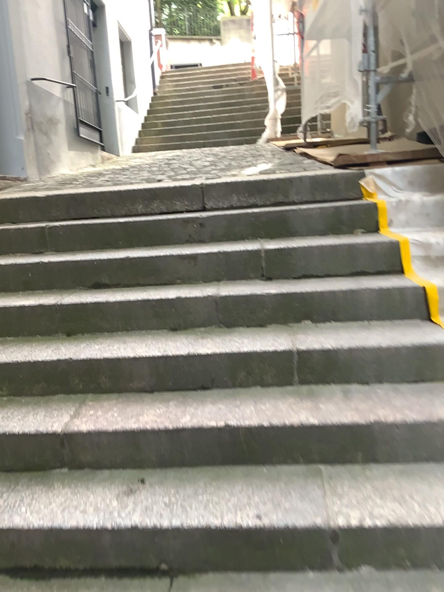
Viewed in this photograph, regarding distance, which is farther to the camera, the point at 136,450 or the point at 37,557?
the point at 136,450

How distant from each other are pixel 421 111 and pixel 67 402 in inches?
94.3

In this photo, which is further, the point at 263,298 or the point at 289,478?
the point at 263,298

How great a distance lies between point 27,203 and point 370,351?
2.25m

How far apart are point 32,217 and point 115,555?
2.18 meters

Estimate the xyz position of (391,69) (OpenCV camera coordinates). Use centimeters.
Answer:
(101, -131, 292)

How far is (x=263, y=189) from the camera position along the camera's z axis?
2.96 m

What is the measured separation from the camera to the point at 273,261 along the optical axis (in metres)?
2.51

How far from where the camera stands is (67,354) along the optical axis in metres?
2.08

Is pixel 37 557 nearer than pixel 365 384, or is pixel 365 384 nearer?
pixel 37 557

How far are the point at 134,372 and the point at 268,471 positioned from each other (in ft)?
2.22

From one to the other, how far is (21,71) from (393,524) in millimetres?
4672

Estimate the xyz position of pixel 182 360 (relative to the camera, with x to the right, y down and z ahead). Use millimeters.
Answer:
(-155, 289, 1995)

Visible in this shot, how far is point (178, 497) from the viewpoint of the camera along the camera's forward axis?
158 centimetres

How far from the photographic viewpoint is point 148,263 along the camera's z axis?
8.55 feet

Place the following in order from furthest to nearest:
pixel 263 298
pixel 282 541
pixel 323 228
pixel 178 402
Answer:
pixel 323 228 → pixel 263 298 → pixel 178 402 → pixel 282 541

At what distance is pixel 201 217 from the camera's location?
2.93m

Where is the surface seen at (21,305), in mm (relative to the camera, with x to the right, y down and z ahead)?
(-993, 78, 2443)

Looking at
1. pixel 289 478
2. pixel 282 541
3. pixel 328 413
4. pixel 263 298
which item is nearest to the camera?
pixel 282 541

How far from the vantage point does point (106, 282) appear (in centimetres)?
254

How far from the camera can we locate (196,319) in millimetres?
2256

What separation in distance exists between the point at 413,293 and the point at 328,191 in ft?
3.32

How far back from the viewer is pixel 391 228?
2604mm
